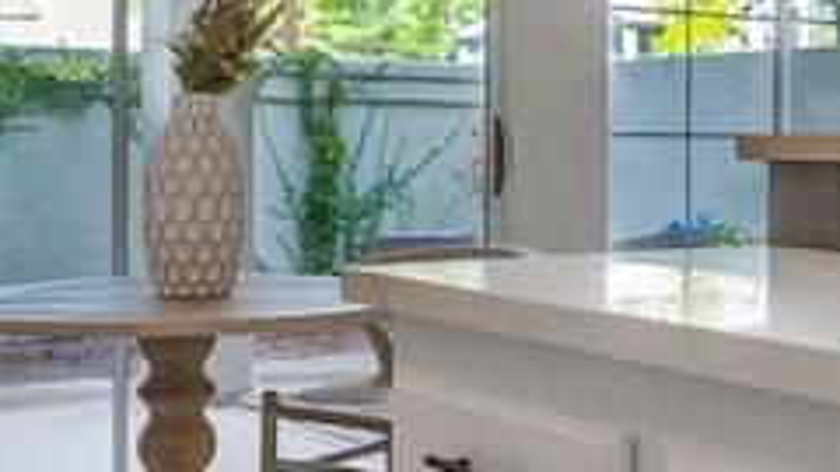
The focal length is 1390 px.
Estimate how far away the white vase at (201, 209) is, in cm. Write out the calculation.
Edges: (195, 91), (195, 300)
True size ≈ 37.2 cm
Apparent size = 300 - 91 = 209 px
Depth = focal length × true size / apparent size = 1390 × 37.2 / 209 = 247.4 cm
